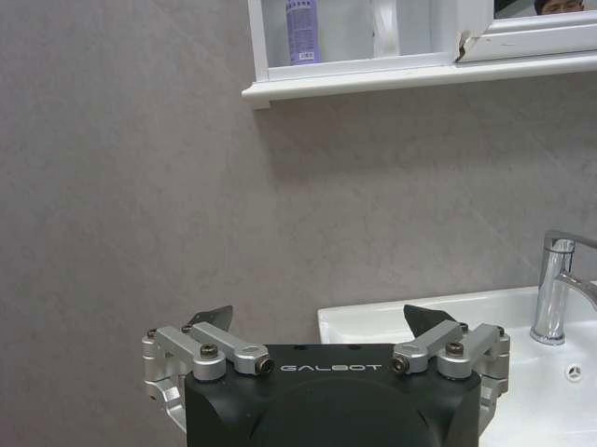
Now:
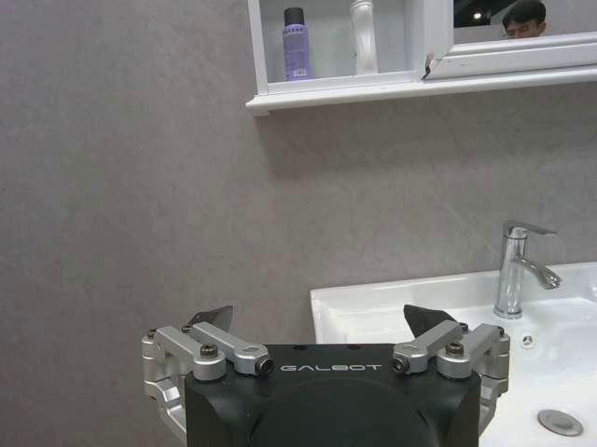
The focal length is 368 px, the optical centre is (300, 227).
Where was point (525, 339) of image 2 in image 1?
[572, 370]
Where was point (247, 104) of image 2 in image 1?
[244, 93]
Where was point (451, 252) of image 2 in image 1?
[479, 266]
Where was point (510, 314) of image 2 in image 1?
[551, 339]
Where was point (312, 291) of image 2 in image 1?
[320, 312]
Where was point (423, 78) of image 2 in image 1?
[455, 61]
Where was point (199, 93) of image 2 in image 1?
[187, 82]
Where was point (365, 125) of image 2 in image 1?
[382, 119]
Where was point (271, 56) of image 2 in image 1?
[273, 37]
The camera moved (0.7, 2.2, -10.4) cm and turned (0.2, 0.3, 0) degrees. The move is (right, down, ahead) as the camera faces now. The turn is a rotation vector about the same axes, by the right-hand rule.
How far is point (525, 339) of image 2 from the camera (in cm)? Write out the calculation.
Match in image 1: (572, 370)
Lens distortion: small
Without the rotation = (572, 370) rotated by (-0.2, -0.3, 0) degrees = (569, 371)
Parallax in x = 569 - 525 = 44 px
Pixels from centre = 569 - 300 = 269 px
Depth = (focal length * move right - pixels from centre * move ahead) / parallax = (368 * 0.7 - 269 * (-10.4)) / 44 = (257.6 - (-2797.6)) / 44 = 3055.2 / 44 = 69.4 cm
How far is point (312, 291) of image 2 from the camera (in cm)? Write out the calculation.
Match in image 1: (320, 312)
Lens distortion: small
Without the rotation = (320, 312) rotated by (-0.2, -0.3, 0) degrees = (318, 313)
Parallax in y = 313 - 291 = 22 px
Pixels from centre = 313 - 227 = 86 px
Depth = (focal length * move down - pixels from centre * move ahead) / parallax = (368 * 2.2 - 86 * (-10.4)) / 22 = (809.6 - (-894.4)) / 22 = 1704 / 22 = 77.5 cm
